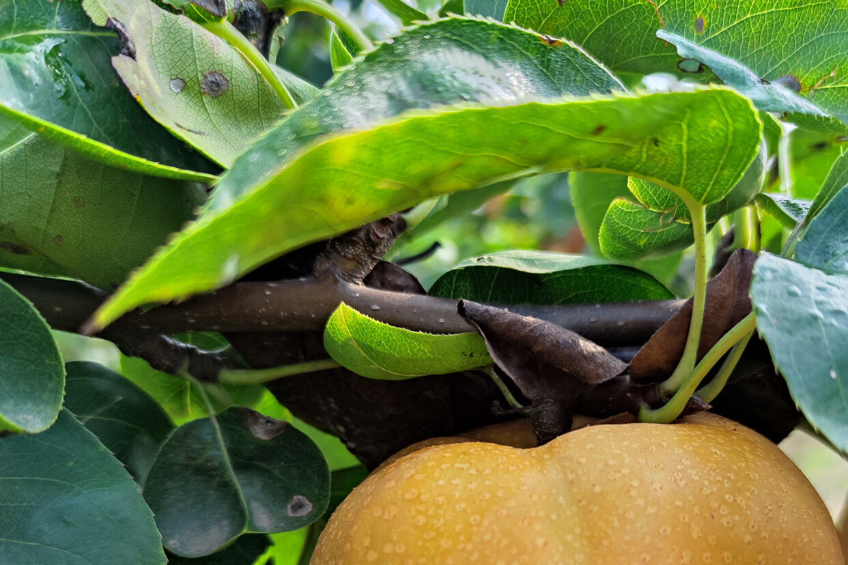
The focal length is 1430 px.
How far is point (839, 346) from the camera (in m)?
0.234
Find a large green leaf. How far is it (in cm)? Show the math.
Location: (450, 164)
Edges: (100, 308), (751, 107)
Apparent size = √((751 - 100)² + (308 - 107)²) = 681 px
Actual size ≈ 10.6 cm
Distance = focal length × actual size / apparent size = 1430 × 10.6 / 681 = 22.3 cm
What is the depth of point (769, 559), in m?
0.253
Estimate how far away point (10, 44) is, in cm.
26.8
